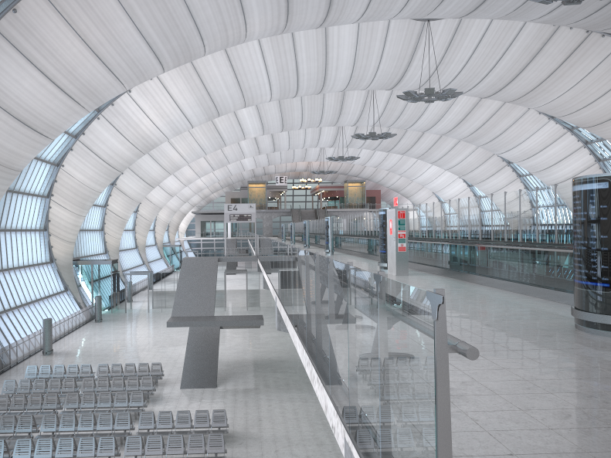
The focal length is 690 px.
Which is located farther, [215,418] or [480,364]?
[215,418]

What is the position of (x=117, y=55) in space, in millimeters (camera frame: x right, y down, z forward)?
(-7915, -7297, 28537)

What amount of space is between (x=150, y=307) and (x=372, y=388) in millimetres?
50880

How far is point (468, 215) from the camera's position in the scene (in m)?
21.1

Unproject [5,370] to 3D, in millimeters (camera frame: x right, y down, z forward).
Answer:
(-13717, 6456, 30851)

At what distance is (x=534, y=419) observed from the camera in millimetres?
4608

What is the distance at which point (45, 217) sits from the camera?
45.4m

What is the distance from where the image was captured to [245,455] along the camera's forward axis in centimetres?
1907

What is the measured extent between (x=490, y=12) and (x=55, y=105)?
21516 mm

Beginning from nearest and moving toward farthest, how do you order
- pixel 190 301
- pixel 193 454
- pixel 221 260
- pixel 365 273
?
pixel 365 273, pixel 193 454, pixel 190 301, pixel 221 260

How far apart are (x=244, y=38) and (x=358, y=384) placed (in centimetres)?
3074

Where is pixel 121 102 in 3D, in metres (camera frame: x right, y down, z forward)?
(-11.74, -8.09, 43.27)

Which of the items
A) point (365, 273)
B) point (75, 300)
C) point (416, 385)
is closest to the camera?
point (416, 385)

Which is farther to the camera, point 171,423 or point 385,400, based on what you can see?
point 171,423

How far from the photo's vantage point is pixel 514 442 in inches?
163

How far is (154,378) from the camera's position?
1069 inches

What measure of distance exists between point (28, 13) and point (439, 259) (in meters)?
17.5

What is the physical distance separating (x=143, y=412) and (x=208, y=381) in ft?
23.9

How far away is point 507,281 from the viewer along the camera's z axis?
45.4 feet

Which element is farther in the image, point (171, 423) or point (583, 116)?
point (583, 116)

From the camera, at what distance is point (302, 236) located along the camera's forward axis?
62714 millimetres

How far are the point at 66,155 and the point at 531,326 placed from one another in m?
40.1

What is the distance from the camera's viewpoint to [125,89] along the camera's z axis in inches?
1284
